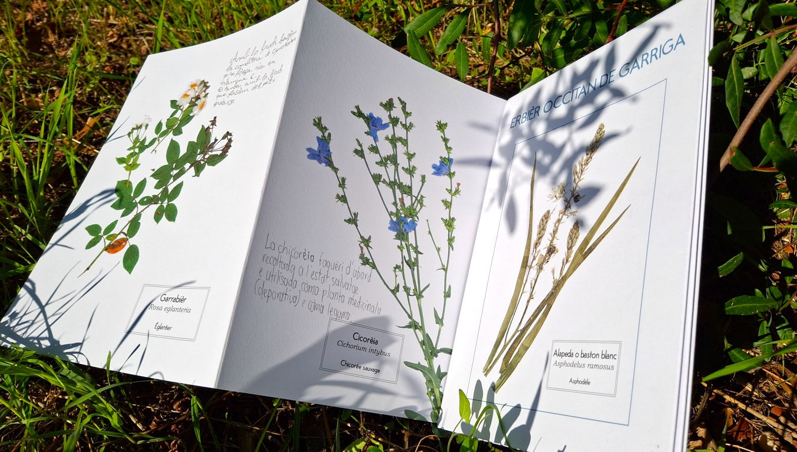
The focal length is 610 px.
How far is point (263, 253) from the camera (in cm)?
37.8
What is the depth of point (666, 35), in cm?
38.6
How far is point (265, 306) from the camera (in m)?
0.373
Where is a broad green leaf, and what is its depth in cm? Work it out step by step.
Pixel: (734, 90)
Opposite edges: (734, 55), (736, 126)
Size in the image = √((736 - 734)² + (126 - 55)²) = 71 px
Physical size ≈ 4.3 cm
Distance = focal length · physical size / size in the image = 610 · 4.3 / 71 = 36.9 cm
